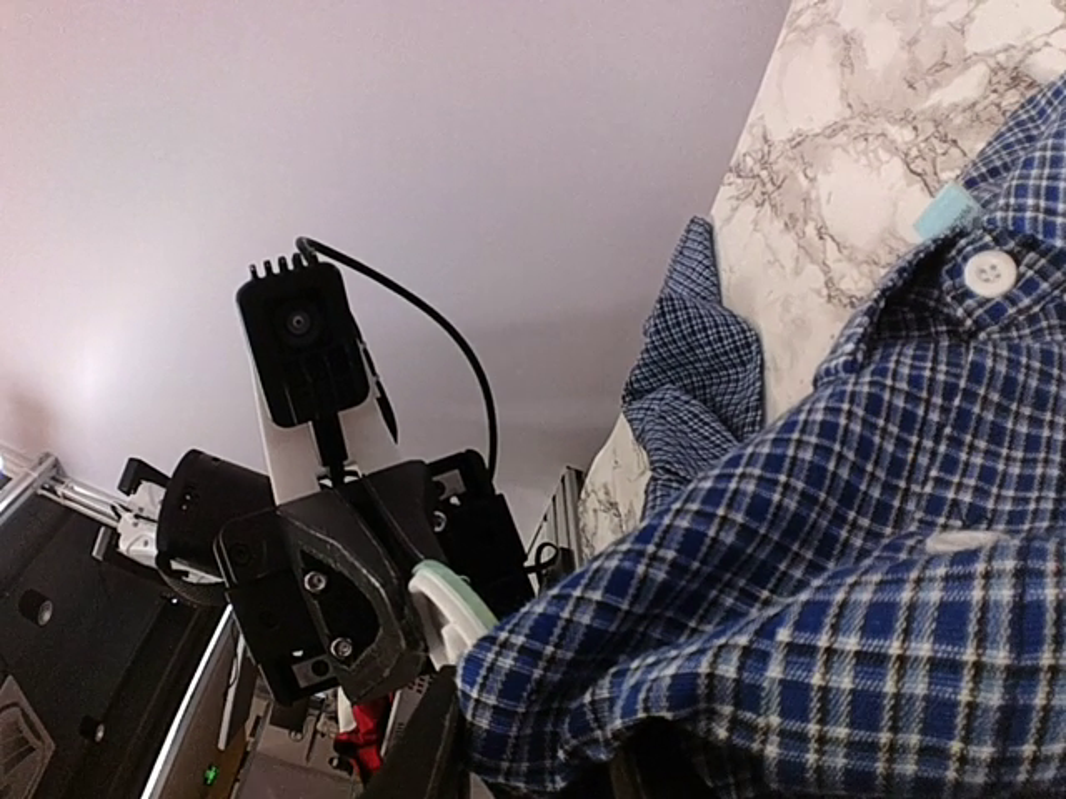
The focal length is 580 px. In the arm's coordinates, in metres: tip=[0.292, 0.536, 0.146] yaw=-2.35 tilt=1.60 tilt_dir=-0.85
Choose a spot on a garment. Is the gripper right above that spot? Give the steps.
Garment: pixel (878, 666)
Spot straight below the gripper: (965, 723)
Offset right in the picture ≈ 0.051 m, ignoring height (the point only appears left of the landing spot because of the viewpoint)
Offset up in the picture ≈ -0.036 m, ignoring height (the point only appears above the landing spot because of the viewpoint)
Picture right, in the arm's axes = (cos(yaw), sin(yaw)) = (cos(-2.35), sin(-2.35)) = (-0.703, -0.711)
Picture up, in the arm's axes = (-sin(yaw), cos(yaw)) = (0.711, -0.703)
Move = offset right × picture right + offset up × picture up = 0.051 × (-0.703, -0.711) + (-0.036) × (0.711, -0.703) = (-0.061, -0.011) m
Goal = tip + move = (0.292, 0.536) + (-0.061, -0.011) = (0.231, 0.525) m
Distance to move = √((-0.061)² + (-0.011)²) = 0.062 m
Lined up (within 0.02 m)? 0.062 ≥ 0.02, so no
